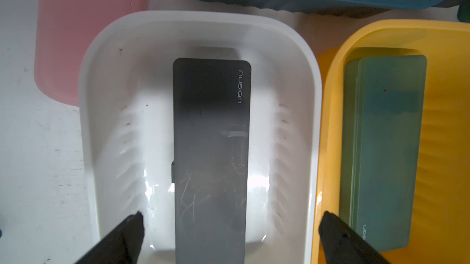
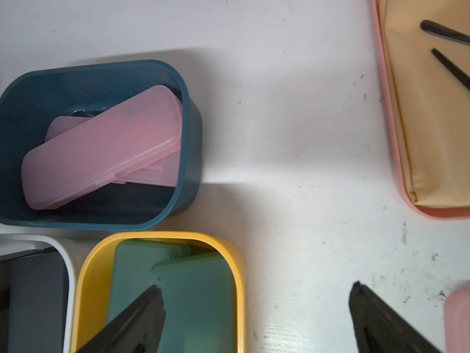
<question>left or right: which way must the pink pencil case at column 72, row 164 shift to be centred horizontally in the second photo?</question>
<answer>right</answer>
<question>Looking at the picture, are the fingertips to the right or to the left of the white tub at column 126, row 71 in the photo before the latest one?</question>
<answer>right</answer>
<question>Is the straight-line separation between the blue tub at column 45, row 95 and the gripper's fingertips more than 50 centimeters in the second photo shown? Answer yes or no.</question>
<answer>No</answer>
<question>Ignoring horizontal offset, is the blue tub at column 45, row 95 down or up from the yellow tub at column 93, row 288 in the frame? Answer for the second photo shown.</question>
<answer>up</answer>
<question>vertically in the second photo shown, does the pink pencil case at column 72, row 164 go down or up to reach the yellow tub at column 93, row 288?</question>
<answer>down</answer>
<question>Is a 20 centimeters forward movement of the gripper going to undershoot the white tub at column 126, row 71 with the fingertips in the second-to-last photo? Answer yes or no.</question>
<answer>No</answer>
